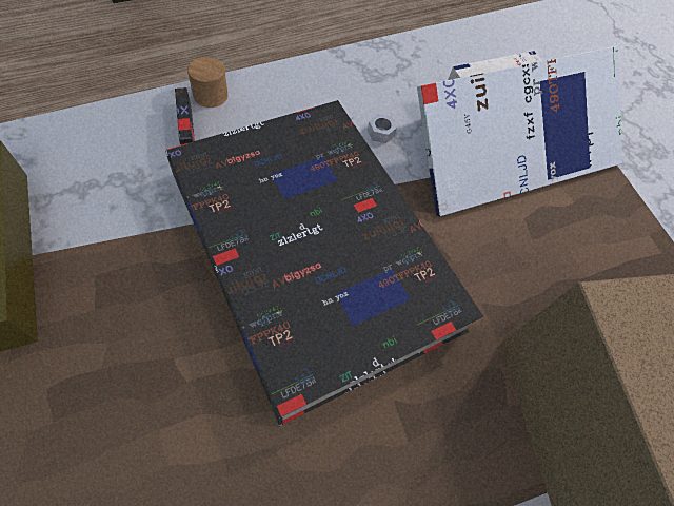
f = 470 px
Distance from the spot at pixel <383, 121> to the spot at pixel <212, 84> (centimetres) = 13.3
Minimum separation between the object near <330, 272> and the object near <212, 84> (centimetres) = 5.1
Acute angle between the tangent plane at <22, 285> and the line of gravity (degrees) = 0
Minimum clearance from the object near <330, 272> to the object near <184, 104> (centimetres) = 0.9
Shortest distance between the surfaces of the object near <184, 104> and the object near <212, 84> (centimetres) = 0.6
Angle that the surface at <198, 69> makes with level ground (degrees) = 0
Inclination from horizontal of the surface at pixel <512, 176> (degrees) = 42
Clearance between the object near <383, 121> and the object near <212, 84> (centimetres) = 11.4
